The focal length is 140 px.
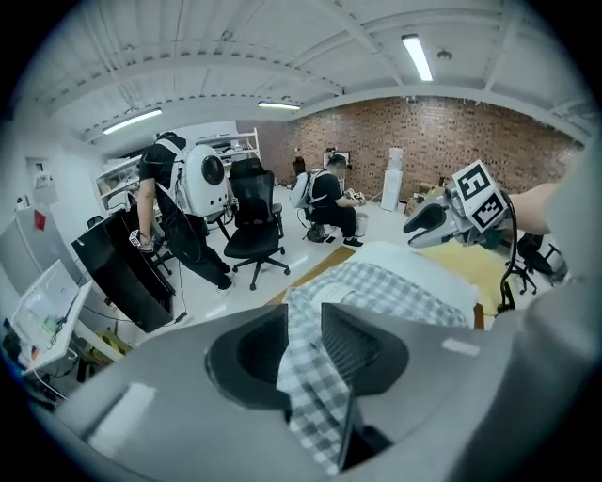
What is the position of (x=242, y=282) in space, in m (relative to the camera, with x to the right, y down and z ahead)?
(-0.659, 0.471, 1.322)

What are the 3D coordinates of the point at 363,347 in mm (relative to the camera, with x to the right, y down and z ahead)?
(33, 67, 70)

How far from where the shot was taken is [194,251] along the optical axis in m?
0.901

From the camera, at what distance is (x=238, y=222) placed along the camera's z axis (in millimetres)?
1365

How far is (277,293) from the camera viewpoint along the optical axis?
121.1 cm

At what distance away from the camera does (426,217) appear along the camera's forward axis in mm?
245

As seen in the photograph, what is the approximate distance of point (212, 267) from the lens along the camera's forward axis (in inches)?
42.55

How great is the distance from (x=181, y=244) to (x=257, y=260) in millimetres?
766

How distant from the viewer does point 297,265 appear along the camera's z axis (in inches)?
59.24

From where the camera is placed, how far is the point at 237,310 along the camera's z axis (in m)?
1.069

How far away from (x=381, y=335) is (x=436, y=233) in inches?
9.14

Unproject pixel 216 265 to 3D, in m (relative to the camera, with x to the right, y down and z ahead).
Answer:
(-0.801, 0.264, 1.122)

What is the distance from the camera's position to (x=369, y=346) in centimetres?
6.7

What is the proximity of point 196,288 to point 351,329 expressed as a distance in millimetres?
1746

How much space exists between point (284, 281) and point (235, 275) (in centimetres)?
55.3

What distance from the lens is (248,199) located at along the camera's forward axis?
4.160 feet
